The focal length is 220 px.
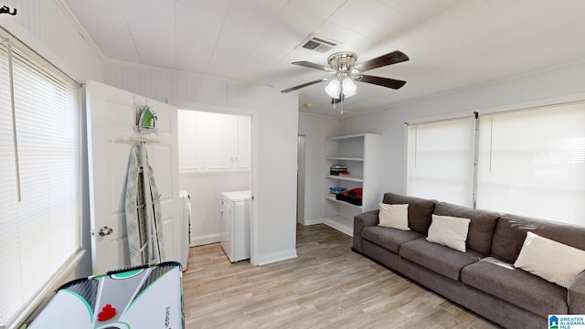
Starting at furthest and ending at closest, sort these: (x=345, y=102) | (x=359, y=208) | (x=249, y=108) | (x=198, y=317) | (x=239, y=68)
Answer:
(x=359, y=208) → (x=345, y=102) → (x=249, y=108) → (x=239, y=68) → (x=198, y=317)

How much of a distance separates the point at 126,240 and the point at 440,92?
4030 millimetres

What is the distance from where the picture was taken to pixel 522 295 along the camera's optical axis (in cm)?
174

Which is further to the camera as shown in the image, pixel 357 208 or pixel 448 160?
pixel 357 208

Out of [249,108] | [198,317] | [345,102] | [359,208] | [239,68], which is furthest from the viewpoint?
[359,208]

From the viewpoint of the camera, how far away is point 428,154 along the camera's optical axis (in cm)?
337

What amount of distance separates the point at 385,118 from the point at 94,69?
4016 millimetres

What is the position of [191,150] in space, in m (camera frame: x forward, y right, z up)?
(3.54, -1.65, 0.23)

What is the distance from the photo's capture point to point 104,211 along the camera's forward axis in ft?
5.16

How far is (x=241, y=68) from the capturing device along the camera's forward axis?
2.31 metres

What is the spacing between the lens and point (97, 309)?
0.97 m

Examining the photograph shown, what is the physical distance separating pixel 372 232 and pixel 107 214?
9.81ft

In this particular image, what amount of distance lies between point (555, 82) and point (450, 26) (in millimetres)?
1691

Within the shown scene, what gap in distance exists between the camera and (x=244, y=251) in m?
3.08

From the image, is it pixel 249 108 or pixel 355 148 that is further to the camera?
pixel 355 148

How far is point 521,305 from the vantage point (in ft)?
5.72

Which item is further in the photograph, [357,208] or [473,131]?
[357,208]

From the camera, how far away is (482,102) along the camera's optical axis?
2711 millimetres

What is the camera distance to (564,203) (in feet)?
7.19

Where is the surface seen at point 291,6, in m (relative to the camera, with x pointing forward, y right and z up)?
(1.34, -0.01, 0.98)

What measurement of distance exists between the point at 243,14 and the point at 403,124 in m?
3.14

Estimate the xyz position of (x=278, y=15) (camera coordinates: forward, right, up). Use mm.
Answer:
(1429, -94, 989)

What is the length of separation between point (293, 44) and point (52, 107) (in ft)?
5.51
